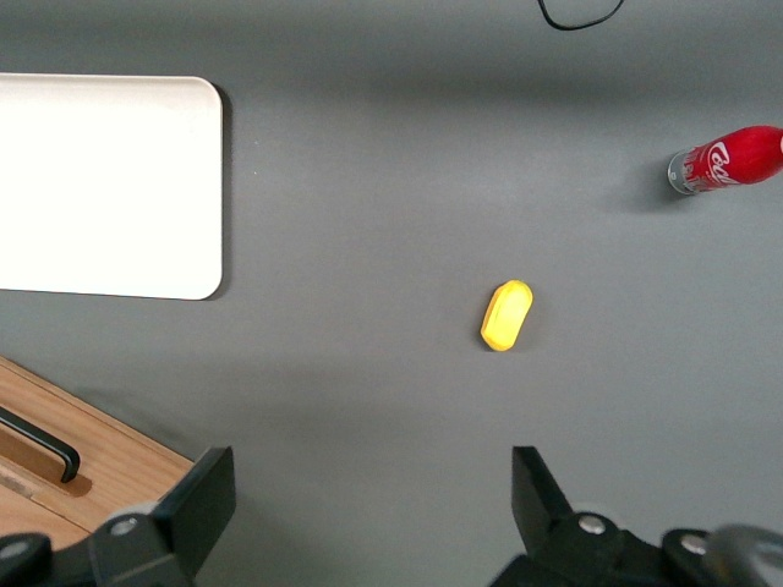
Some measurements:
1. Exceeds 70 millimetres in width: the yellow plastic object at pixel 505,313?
No
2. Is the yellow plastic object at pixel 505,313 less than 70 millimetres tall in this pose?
Yes
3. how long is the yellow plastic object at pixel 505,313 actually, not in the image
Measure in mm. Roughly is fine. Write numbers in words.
Eighty millimetres
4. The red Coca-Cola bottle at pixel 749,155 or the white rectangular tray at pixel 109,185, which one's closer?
The red Coca-Cola bottle
